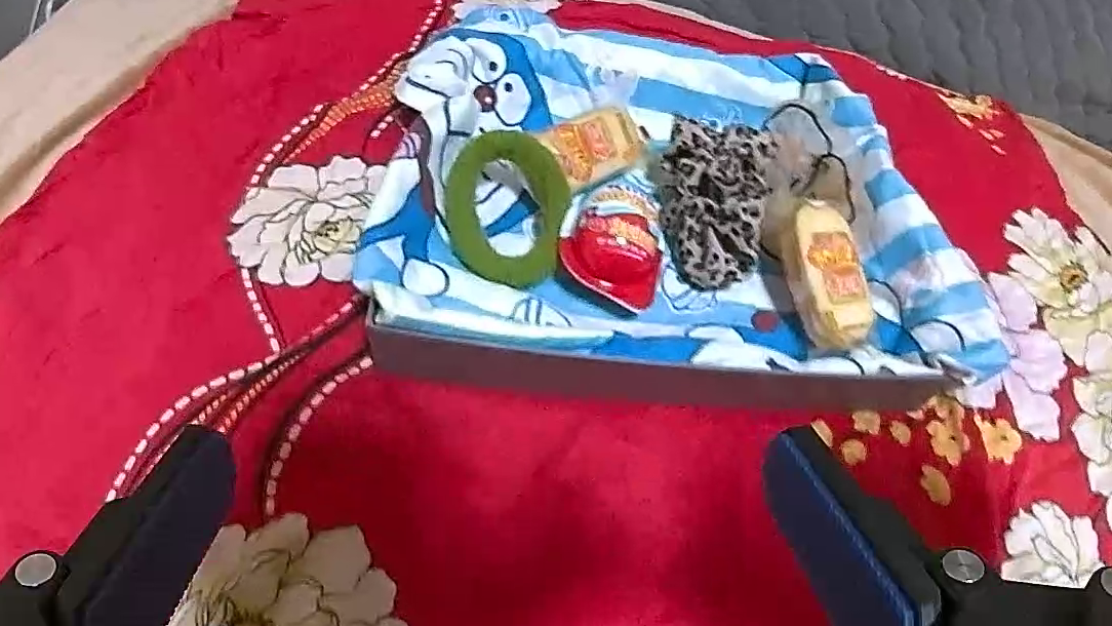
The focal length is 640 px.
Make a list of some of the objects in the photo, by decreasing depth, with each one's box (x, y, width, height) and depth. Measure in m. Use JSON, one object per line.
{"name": "blue striped cloth", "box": [354, 7, 655, 375], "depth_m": 0.404}
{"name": "yellow packaged bread", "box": [533, 107, 112, 87], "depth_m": 0.369}
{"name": "green ring", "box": [444, 131, 127, 158], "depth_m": 0.340}
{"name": "leopard print scrunchie", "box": [660, 117, 118, 173], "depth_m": 0.328}
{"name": "yellow packaged bread", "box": [764, 196, 111, 154], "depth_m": 0.306}
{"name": "red packaged snack", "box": [559, 181, 104, 131], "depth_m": 0.301}

